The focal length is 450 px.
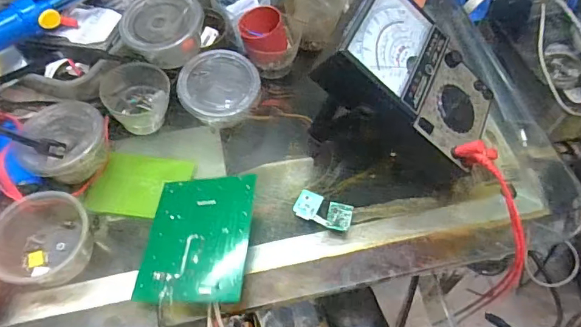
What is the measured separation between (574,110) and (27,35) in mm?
626

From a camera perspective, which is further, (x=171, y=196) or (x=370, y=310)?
(x=370, y=310)

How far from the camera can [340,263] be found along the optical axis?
1.293ft

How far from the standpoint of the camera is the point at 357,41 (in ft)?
1.207

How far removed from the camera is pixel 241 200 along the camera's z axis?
1.263ft

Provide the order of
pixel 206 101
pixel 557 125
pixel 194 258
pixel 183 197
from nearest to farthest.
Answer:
pixel 194 258 < pixel 183 197 < pixel 206 101 < pixel 557 125

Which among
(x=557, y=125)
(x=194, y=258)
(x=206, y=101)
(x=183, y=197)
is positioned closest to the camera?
(x=194, y=258)

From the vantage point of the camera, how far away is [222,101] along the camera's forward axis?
451 mm

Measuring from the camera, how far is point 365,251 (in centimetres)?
40.2

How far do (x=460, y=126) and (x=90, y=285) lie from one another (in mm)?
359

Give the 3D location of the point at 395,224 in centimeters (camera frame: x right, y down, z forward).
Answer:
(9.8, 5.7, 41.8)

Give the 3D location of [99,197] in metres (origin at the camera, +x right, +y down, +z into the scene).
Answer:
(-0.193, 0.034, 0.456)

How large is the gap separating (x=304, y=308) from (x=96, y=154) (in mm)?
267

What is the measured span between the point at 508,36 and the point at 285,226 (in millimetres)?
443

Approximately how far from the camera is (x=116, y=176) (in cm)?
46.6

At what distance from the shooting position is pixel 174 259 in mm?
369

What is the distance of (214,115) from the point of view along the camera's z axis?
0.450 metres

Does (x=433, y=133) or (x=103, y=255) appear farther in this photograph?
(x=103, y=255)

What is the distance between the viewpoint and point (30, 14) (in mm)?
419

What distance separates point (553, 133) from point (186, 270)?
0.531 metres

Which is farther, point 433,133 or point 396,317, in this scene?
point 396,317

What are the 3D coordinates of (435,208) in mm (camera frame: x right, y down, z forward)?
(137, 42, 427)
